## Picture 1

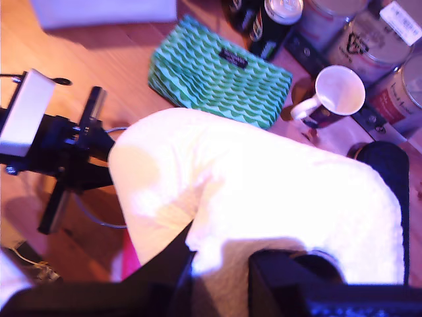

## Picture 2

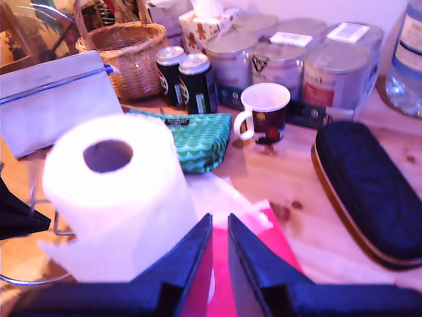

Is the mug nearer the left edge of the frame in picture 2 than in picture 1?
yes

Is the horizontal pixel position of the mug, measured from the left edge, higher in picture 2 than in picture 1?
no

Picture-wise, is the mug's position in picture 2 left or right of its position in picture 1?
left

